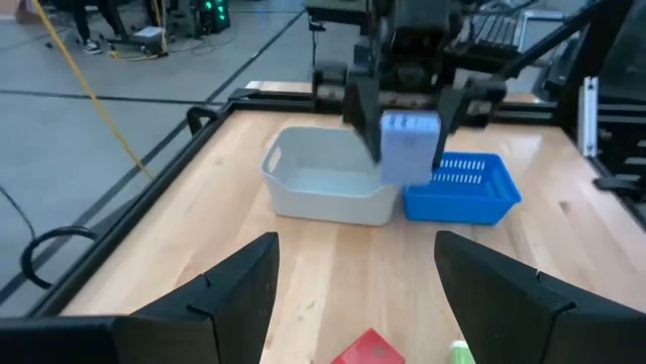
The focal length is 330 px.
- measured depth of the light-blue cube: 25.9 centimeters.
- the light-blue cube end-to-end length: 6.2 centimeters.
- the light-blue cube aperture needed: 4.3 centimeters.
